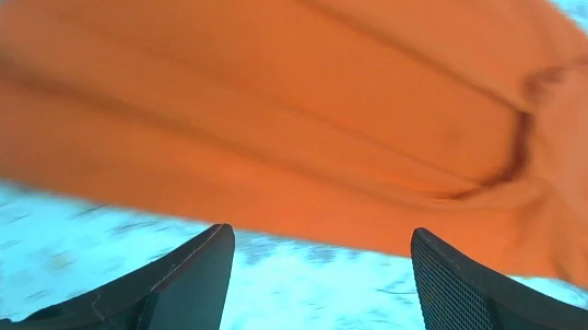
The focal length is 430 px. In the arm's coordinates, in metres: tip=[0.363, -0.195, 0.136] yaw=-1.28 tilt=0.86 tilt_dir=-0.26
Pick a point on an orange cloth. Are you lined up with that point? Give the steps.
Orange cloth: pixel (342, 82)
Where the gripper would land if lowered vertically: (219, 187)
Gap right in the picture ≈ 0.081 m
Gap up in the picture ≈ 0.060 m
Picture right, in the arm's axes = (cos(yaw), sin(yaw)) = (cos(-1.28), sin(-1.28)) = (0.287, -0.958)
Picture up, in the arm's axes = (-sin(yaw), cos(yaw)) = (0.958, 0.287)
Move = gap right × picture right + gap up × picture up = 0.081 × (0.287, -0.958) + 0.060 × (0.958, 0.287) = (0.081, -0.060) m
New position = tip + move = (0.363, -0.195) + (0.081, -0.060) = (0.444, -0.255) m
Distance to move = √(0.081² + (-0.060)²) = 0.101 m
Lined up (within 0.02 m)? 0.101 ≥ 0.02, so no
